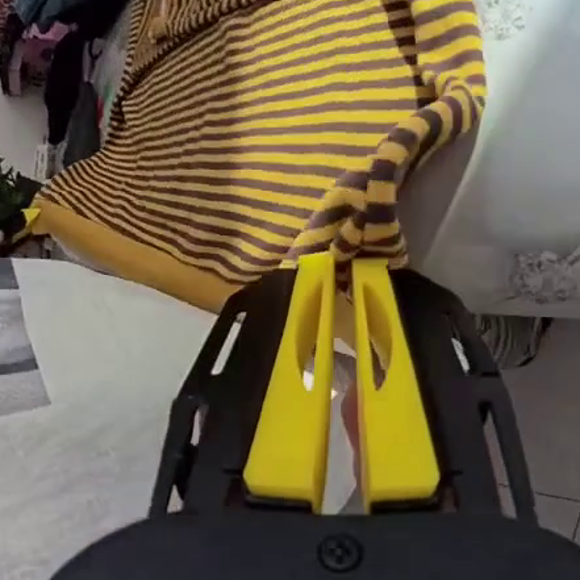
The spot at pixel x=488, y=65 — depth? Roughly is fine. 15 cm
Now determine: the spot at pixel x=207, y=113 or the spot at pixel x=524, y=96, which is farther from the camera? The spot at pixel x=207, y=113
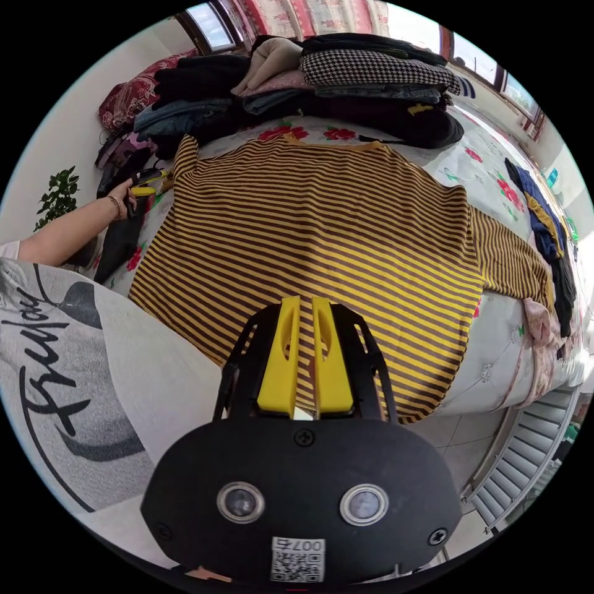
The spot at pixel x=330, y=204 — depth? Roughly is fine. 28 cm
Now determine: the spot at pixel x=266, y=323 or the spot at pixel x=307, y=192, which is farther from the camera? The spot at pixel x=307, y=192
